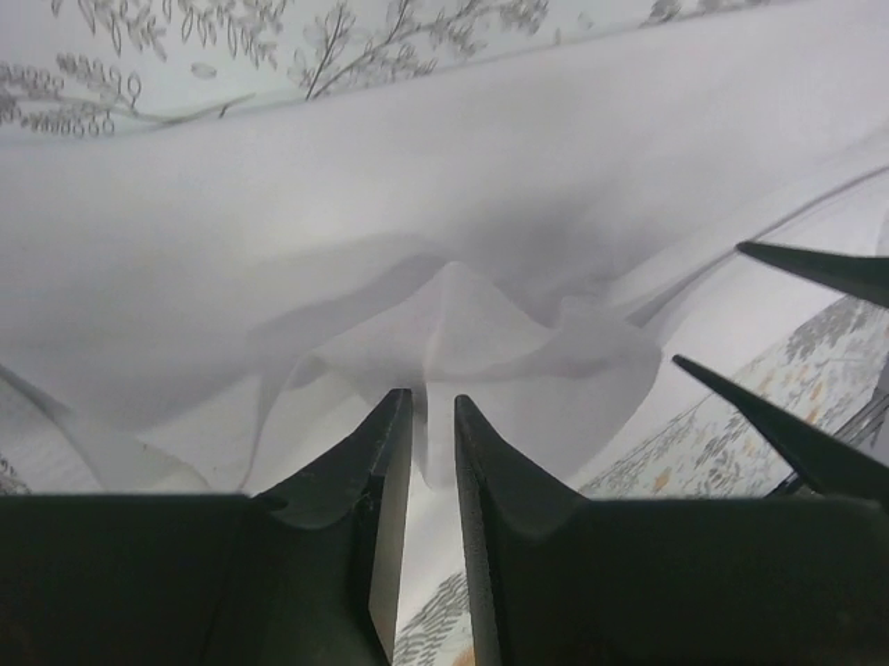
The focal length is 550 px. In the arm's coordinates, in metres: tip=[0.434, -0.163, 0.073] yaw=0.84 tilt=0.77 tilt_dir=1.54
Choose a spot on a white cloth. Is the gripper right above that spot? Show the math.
White cloth: at (486, 229)
Going straight down, the gripper lands at: (334, 336)
Error right in the picture ≈ 0.066 m
Error up in the picture ≈ 0.030 m
Picture right, in the arm's axes = (cos(yaw), sin(yaw)) = (cos(0.84), sin(0.84)) = (0.667, 0.745)
Picture up, in the arm's axes = (-sin(yaw), cos(yaw)) = (-0.745, 0.667)
Move = error right × picture right + error up × picture up = 0.066 × (0.667, 0.745) + 0.030 × (-0.745, 0.667) = (0.022, 0.069) m
Goal = tip + move = (0.434, -0.163) + (0.022, 0.069) = (0.456, -0.094) m
Length of the move = √(0.022² + 0.069²) = 0.072 m
Lined up (within 0.02 m)? 0.072 ≥ 0.02, so no
